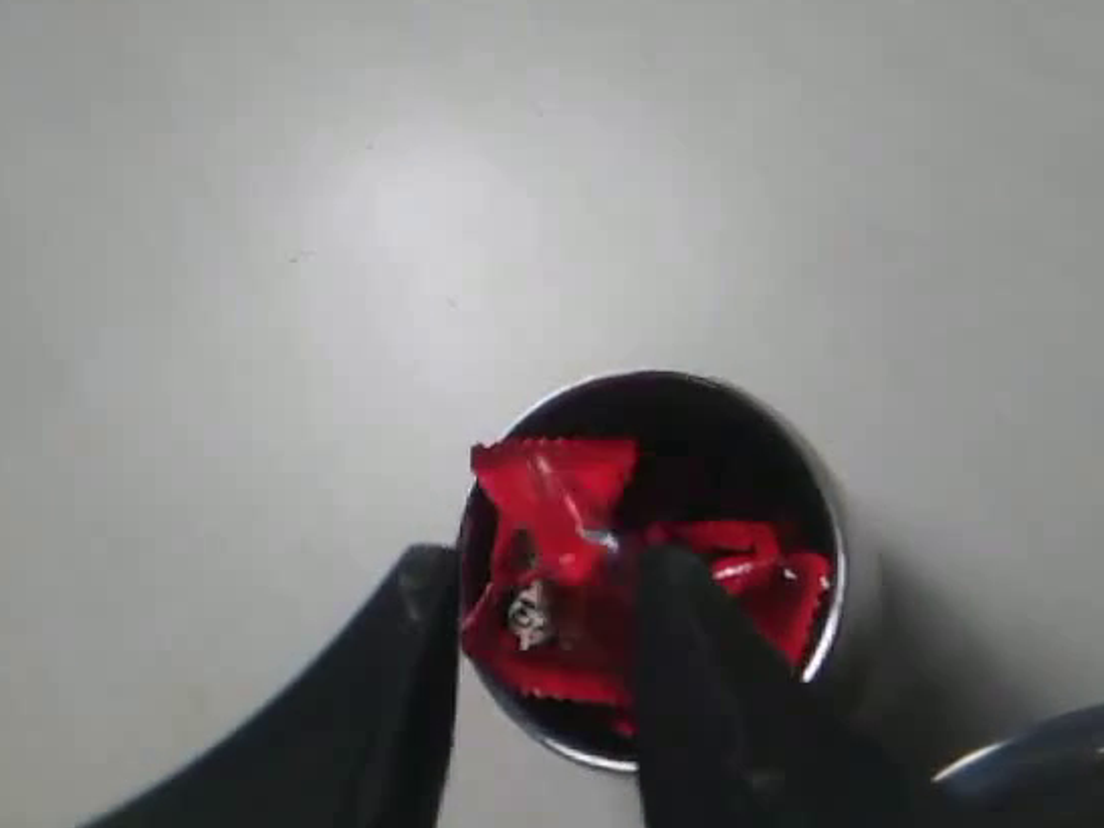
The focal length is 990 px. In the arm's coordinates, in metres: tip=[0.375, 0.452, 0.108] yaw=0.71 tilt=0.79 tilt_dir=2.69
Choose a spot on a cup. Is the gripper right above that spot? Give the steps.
Cup: pixel (812, 493)
Spot straight below the gripper: (603, 632)
Error right in the image: about 0.027 m
Error up in the image: about 0.023 m
Image right, in the arm's axes = (cos(yaw), sin(yaw)) = (cos(0.71), sin(0.71)) = (0.758, 0.652)
Image up, in the arm's axes = (-sin(yaw), cos(yaw)) = (-0.652, 0.758)
Move = error right * image right + error up * image up = 0.027 * (0.758, 0.652) + 0.023 * (-0.652, 0.758) = (0.005, 0.035) m
New position = tip + move = (0.375, 0.452) + (0.005, 0.035) = (0.380, 0.487) m
Length of the move = sqrt(0.005^2 + 0.035^2) = 0.035 m
Lined up (within 0.02 m)? 0.035 >= 0.02, so no
